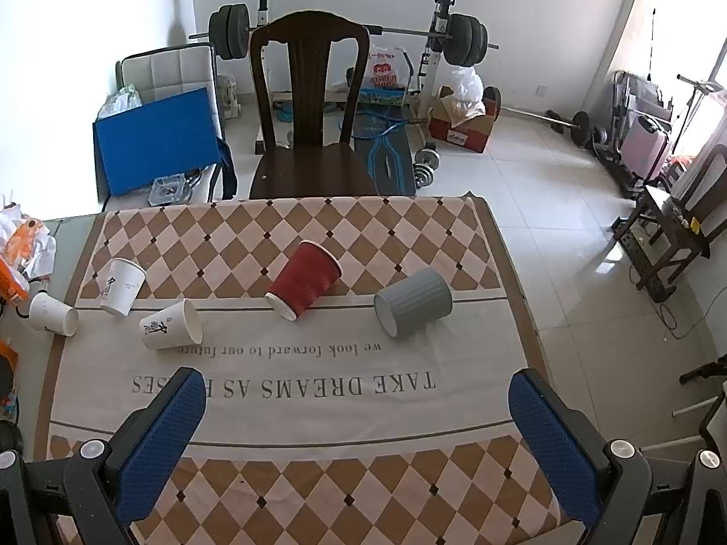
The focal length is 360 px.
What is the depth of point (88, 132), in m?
0.910
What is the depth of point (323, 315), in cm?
58.4
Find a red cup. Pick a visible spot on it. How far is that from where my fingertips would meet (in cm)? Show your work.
Where the fingertips would meet: pixel (360, 367), depth: about 12.9 cm
Red cup: pixel (312, 268), depth: about 54.8 cm
Forward = object depth - fingertip depth = 54.8 - 12.9 = 41.9 cm
Right of the fingertips: about -7.0 cm
Down from the fingertips: about -3.4 cm
Distance = sqrt(forward^2 + right^2 + down^2) = sqrt(41.9^2 + (-7.0)^2 + (-3.4)^2) = 42.6 cm
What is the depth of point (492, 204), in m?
1.836
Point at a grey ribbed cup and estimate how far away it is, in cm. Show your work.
Location: (417, 301)
Edge pixels: (378, 319), (448, 285)
Apparent span = sqrt((448 - 378)^2 + (319 - 285)^2) = 78 px
Real span: about 11.8 cm
Distance = focal length * real span / apparent span = 360 * 11.8 / 78 = 54.5 cm
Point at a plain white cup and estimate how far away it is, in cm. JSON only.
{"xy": [50, 314], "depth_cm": 46.3}
